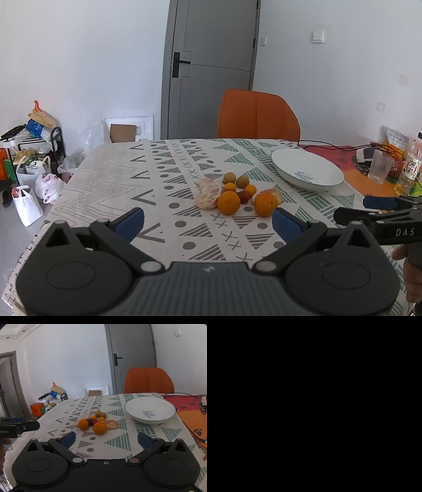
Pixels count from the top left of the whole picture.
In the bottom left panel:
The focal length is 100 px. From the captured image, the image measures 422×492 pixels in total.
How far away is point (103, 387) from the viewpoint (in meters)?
1.818

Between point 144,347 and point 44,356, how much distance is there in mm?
2098

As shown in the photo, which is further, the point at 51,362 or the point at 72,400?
the point at 51,362

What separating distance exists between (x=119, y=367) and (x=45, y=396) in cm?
169.1

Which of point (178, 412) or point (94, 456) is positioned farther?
point (178, 412)

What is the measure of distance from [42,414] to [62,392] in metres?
0.912

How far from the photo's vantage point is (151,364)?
149.7 cm

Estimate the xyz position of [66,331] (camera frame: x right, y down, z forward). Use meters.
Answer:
(-0.773, -1.553, 1.403)

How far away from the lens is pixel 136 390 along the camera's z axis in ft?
2.580

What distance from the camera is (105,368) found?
167.8cm

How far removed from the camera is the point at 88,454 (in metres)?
0.230

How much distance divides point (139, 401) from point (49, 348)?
2.188m

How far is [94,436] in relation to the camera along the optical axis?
0.972ft

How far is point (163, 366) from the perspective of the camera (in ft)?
4.002

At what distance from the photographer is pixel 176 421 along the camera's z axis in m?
0.272

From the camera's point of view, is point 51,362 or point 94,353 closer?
point 94,353

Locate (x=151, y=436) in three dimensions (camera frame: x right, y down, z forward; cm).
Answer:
(14.3, 8.3, 25.4)
